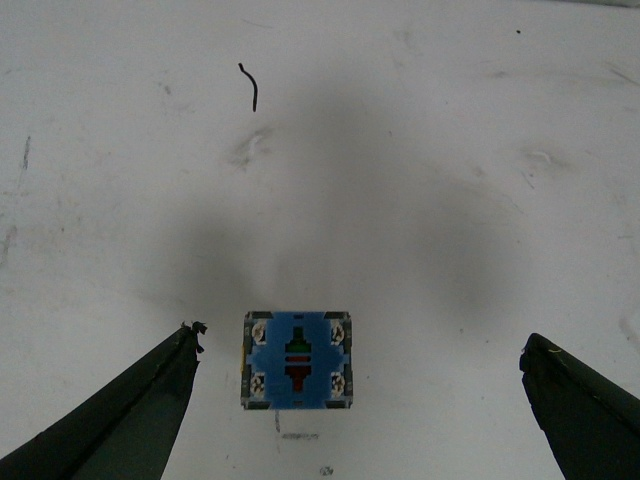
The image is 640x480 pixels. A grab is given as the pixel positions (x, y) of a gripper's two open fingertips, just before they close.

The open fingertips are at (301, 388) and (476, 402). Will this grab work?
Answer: No

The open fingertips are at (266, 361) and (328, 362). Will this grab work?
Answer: No

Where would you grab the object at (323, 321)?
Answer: [[222, 361], [371, 361]]

